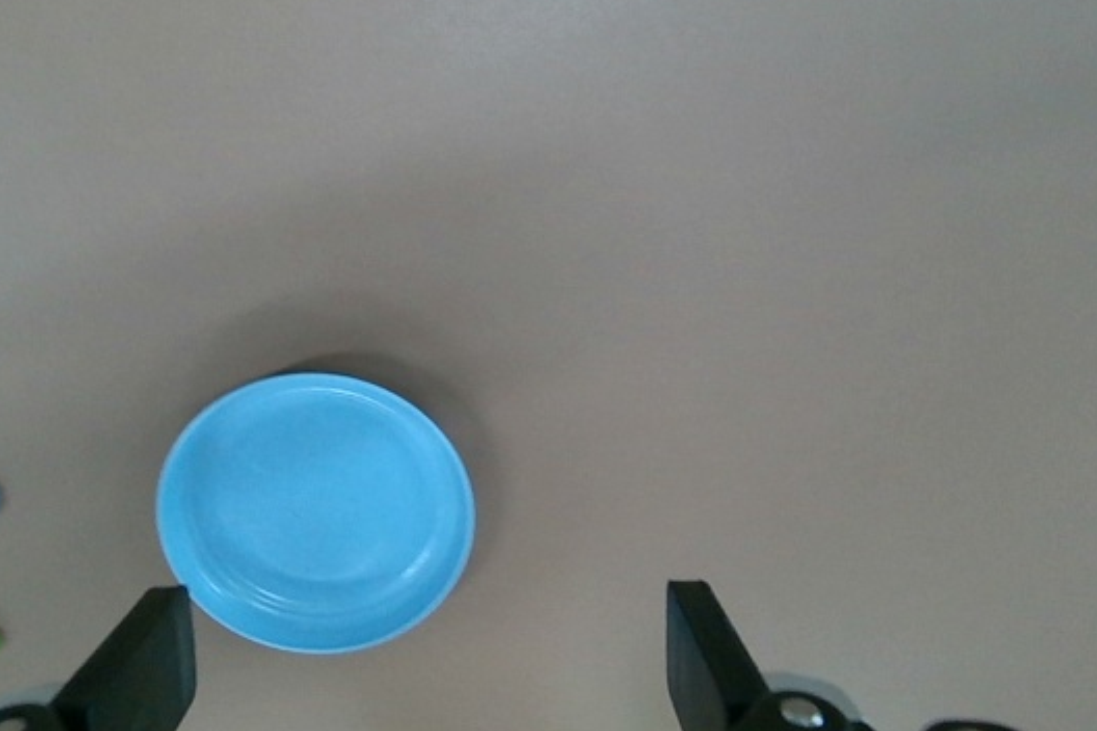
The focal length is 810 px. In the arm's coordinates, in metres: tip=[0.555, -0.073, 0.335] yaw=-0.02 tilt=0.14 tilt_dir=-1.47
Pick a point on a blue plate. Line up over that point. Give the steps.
Blue plate: pixel (316, 513)
Spot straight below the gripper: (449, 263)
Offset right in the picture ≈ -0.091 m
Offset up in the picture ≈ -0.167 m
Picture right, in the arm's axes = (cos(yaw), sin(yaw)) = (cos(-0.02), sin(-0.02)) = (1.000, -0.020)
Picture up, in the arm's axes = (-sin(yaw), cos(yaw)) = (0.020, 1.000)
Move = offset right * picture right + offset up * picture up = -0.091 * (1.000, -0.020) + (-0.167) * (0.020, 1.000) = (-0.094, -0.165) m
Goal = tip + move = (0.555, -0.073) + (-0.094, -0.165) = (0.461, -0.238) m
Distance to move = sqrt((-0.094)^2 + (-0.165)^2) = 0.190 m
Lined up before moving (within 0.02 m)? 0.190 >= 0.02, so no
